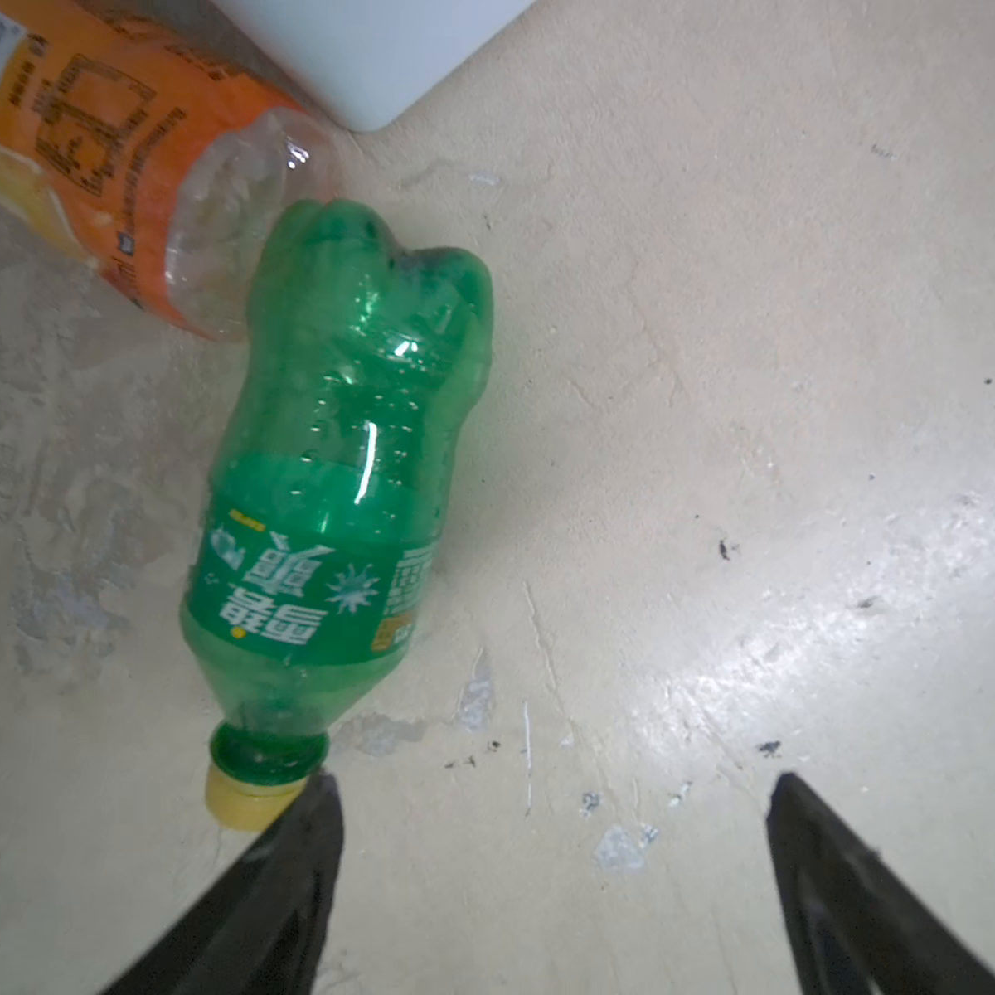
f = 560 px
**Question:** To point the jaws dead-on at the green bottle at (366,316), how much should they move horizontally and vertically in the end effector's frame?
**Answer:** 0.04 meters to the left / 0.07 meters up

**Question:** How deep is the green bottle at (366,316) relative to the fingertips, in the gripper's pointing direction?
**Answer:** about 0.05 meters

